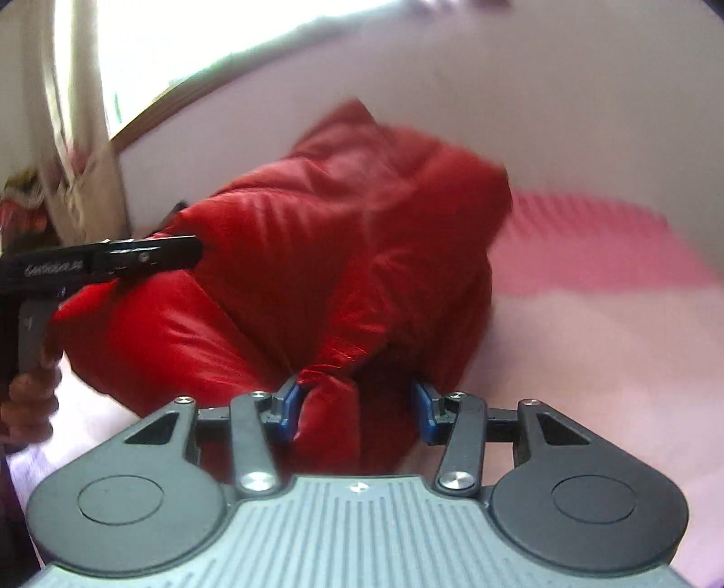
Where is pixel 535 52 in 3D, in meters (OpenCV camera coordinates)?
(0.262, -0.369, 0.343)

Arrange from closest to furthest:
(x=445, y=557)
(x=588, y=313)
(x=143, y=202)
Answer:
(x=445, y=557) < (x=588, y=313) < (x=143, y=202)

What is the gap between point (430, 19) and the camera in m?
0.372

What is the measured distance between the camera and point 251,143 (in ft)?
1.951

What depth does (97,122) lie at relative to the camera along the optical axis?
2.166ft

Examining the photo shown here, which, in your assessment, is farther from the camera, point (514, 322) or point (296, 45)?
point (296, 45)

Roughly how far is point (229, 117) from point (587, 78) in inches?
25.40

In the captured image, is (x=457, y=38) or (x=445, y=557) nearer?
(x=445, y=557)

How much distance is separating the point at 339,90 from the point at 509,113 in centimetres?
27.6

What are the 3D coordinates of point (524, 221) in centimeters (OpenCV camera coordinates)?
(24.3, -12.1, 44.3)

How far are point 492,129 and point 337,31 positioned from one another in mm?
299

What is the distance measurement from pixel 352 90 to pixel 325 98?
0.052 metres

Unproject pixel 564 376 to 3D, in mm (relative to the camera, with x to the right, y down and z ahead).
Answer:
(167, 57, 234)

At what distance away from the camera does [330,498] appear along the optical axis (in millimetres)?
54

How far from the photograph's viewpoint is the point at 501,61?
0.373 m

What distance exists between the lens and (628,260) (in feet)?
1.087

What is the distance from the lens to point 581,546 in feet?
0.112

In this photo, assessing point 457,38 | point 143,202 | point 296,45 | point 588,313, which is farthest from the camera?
point 143,202

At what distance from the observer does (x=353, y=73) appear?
0.461 metres

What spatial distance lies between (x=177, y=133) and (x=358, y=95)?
446 millimetres

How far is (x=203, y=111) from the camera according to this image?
0.585m

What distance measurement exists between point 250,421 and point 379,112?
534 mm
